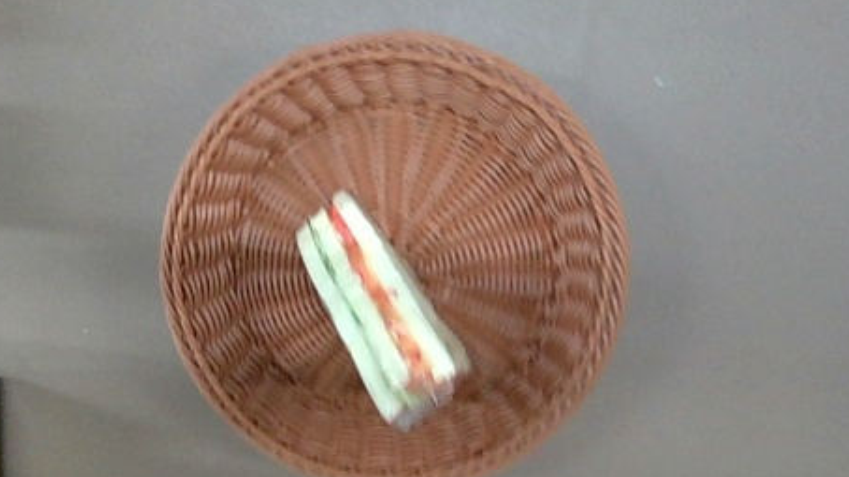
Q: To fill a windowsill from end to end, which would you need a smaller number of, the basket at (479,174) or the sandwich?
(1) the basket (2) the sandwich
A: 1
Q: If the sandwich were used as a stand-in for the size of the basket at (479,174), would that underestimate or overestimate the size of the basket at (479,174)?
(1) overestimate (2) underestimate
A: 2
